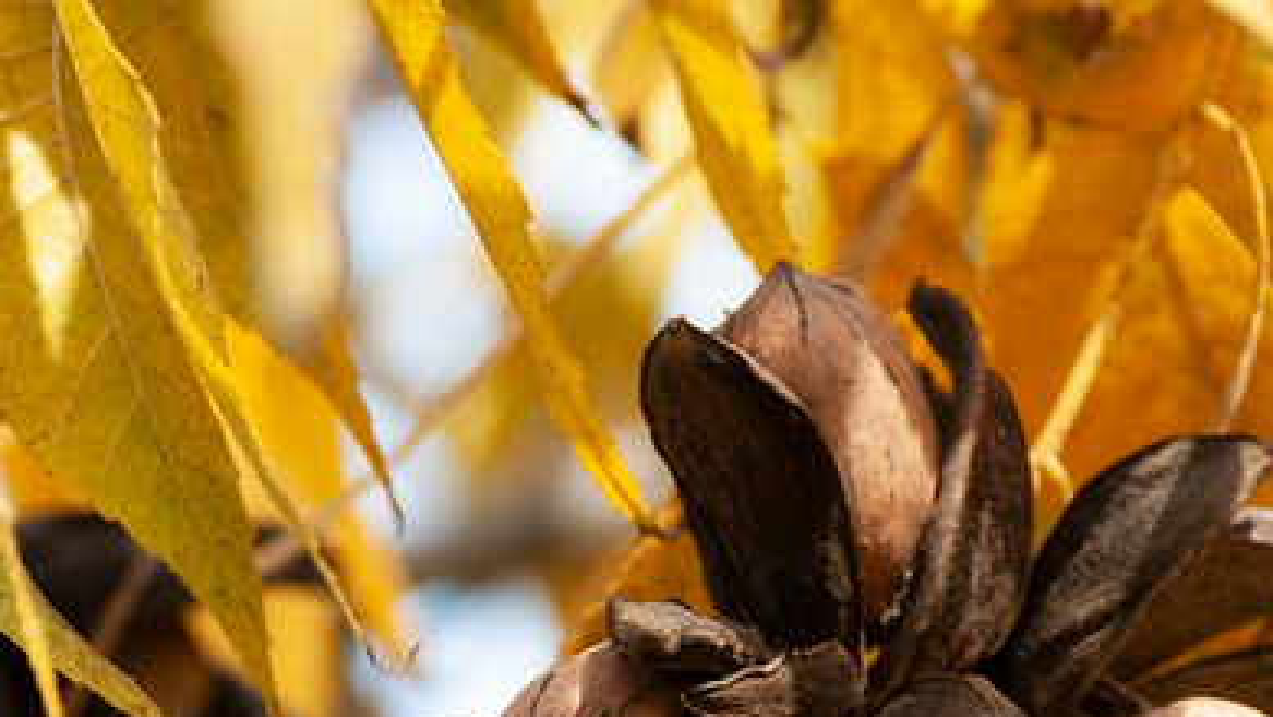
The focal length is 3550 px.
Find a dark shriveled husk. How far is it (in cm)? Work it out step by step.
Position in the image: (963, 512)
Endpoints: (953, 669), (957, 296)
Size in the image = sqrt((957 - 953)^2 + (669 - 296)^2) = 373 px
True size: about 4.4 cm
Depth = focal length * true size / size in the image = 3550 * 4.4 / 373 = 41.9 cm
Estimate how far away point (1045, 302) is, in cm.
49.5
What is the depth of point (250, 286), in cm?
46.3
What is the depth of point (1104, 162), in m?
0.49
